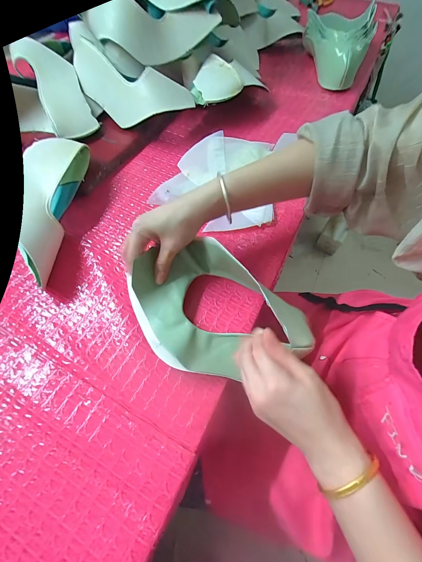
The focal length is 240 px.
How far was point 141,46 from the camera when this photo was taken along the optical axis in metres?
0.48

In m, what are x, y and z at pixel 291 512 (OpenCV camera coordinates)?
(0.107, 0.306, 0.315)

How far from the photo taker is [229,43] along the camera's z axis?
0.57 metres

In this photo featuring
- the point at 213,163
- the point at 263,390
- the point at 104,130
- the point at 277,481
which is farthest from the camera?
the point at 104,130

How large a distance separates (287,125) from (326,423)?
0.53 meters

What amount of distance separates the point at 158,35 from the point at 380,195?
49.5 cm

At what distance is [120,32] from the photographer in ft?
1.52

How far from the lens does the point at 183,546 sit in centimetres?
80.9

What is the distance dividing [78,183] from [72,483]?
40.7cm

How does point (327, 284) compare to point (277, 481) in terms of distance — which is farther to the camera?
point (327, 284)

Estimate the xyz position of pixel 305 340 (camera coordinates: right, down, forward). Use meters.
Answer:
(0.103, 0.064, 0.261)

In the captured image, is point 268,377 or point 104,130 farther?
point 104,130

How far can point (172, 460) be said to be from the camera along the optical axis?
23.3 cm

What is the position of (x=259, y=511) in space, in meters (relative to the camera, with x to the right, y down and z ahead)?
(0.066, 0.316, 0.326)

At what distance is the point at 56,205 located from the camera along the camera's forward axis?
0.39 meters

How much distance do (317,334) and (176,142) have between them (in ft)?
1.50

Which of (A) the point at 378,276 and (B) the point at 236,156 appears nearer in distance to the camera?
(B) the point at 236,156

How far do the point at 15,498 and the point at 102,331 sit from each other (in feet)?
0.55

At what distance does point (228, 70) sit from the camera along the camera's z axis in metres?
0.45

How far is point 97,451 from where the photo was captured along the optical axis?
0.774 ft

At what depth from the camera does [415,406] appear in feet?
0.70

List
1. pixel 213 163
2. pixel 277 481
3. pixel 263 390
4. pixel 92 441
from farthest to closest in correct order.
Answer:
pixel 213 163
pixel 277 481
pixel 92 441
pixel 263 390

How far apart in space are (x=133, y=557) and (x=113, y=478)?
60 mm
